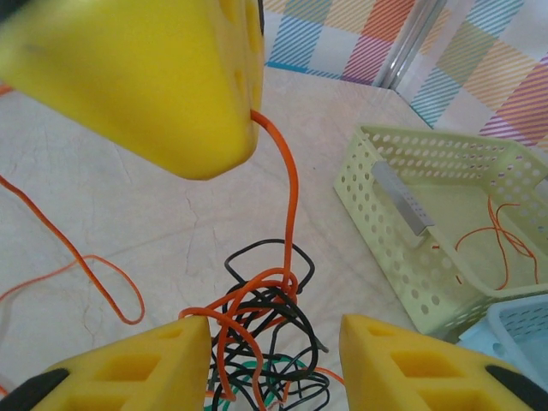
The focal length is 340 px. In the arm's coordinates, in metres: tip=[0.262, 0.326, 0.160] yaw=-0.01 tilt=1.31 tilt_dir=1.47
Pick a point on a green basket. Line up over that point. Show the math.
Green basket: at (396, 192)
Where the gripper would land: below the picture
Offset right in the picture ≈ 0.130 m
Offset up in the picture ≈ 0.175 m
Picture right, in the arm's axes = (cos(yaw), sin(yaw)) = (cos(-0.01), sin(-0.01)) = (1.000, -0.010)
Picture up, in the arm's axes = (-sin(yaw), cos(yaw)) = (0.010, 1.000)
Move = offset right × picture right + offset up × picture up = 0.130 × (1.000, -0.010) + 0.175 × (0.010, 1.000) = (0.132, 0.174) m
Target = tip + move = (0.262, 0.326) + (0.132, 0.174) = (0.394, 0.500) m
Distance to move = √(0.132² + 0.174²) = 0.218 m
Lined up to begin with (within 0.02 m)? 0.218 ≥ 0.02, so no
